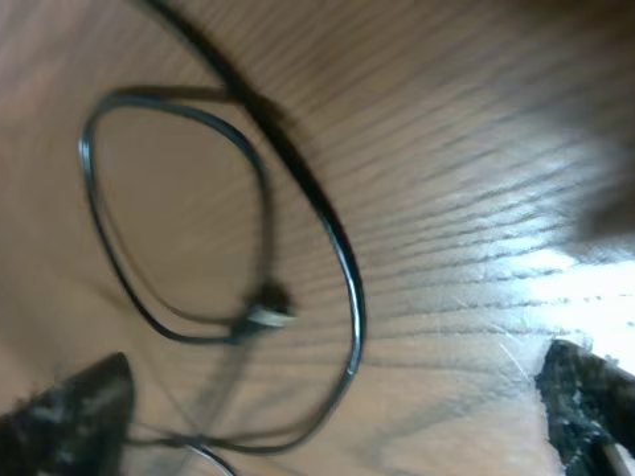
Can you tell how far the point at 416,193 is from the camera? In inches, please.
4.9 inches

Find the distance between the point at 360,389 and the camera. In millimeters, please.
181 millimeters

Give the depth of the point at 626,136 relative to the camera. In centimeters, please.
9.1 centimeters

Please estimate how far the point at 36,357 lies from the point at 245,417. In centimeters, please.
30.1 centimeters

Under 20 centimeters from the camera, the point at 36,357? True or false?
false

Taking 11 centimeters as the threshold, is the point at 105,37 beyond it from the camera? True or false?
true

